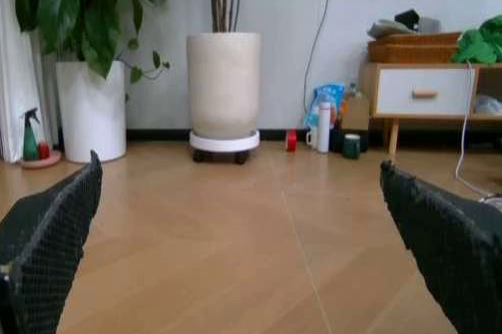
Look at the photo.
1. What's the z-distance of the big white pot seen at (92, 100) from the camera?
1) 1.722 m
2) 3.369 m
1) 1.722 m
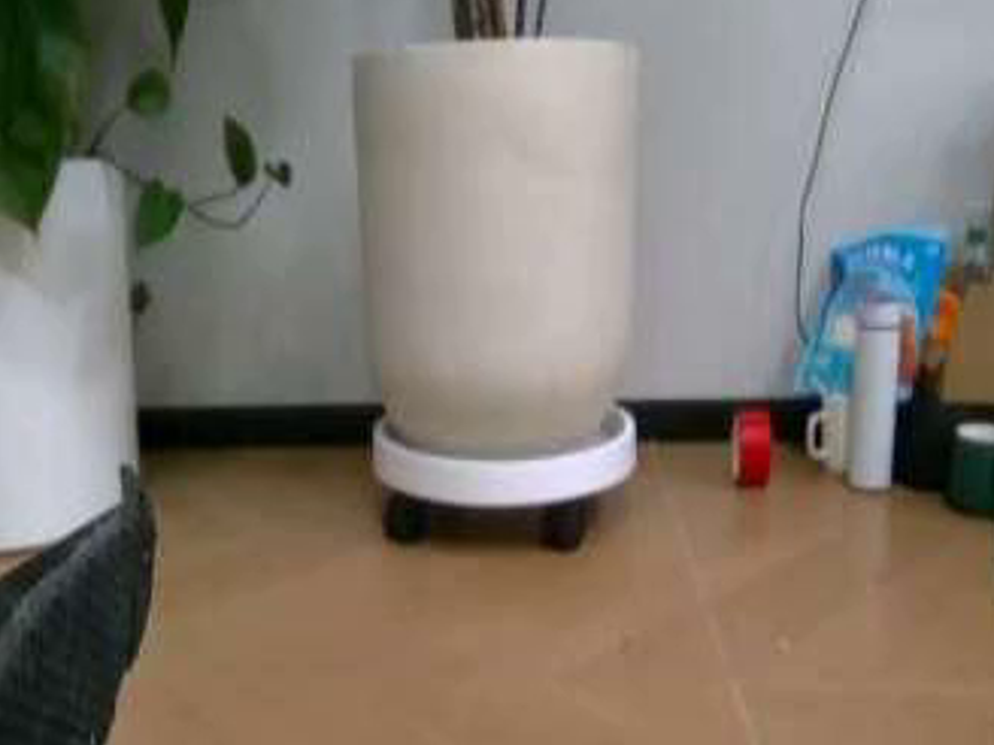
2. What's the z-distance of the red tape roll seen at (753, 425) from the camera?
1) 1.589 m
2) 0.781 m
1) 1.589 m
